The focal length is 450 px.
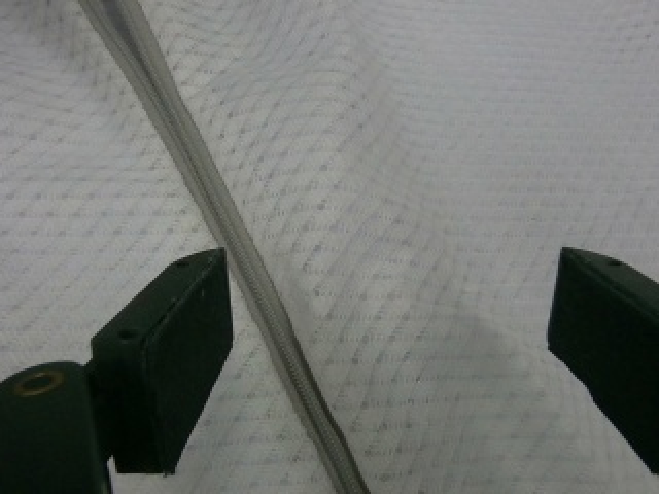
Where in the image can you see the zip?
(227,237)

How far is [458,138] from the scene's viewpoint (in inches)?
6.42

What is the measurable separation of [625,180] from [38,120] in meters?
0.21

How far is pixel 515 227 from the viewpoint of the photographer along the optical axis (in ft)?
0.50

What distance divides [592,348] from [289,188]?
9.3 centimetres

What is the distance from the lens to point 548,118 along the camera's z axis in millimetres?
170

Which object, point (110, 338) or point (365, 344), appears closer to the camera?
point (110, 338)

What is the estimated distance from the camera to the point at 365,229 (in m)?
0.14

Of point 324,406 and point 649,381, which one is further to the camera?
point 324,406

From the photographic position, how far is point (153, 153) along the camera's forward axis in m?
0.15

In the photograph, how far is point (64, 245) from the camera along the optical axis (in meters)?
0.14

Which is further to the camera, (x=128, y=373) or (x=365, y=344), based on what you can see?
(x=365, y=344)

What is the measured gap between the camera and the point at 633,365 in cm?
7.2

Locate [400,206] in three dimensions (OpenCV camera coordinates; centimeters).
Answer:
(2.4, -1.3, 14.6)

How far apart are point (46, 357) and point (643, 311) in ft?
0.46

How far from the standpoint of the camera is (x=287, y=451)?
122 mm

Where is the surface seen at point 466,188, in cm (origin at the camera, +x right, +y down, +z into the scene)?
(4.9, -2.1, 15.6)

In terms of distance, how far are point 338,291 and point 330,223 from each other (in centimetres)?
2.1
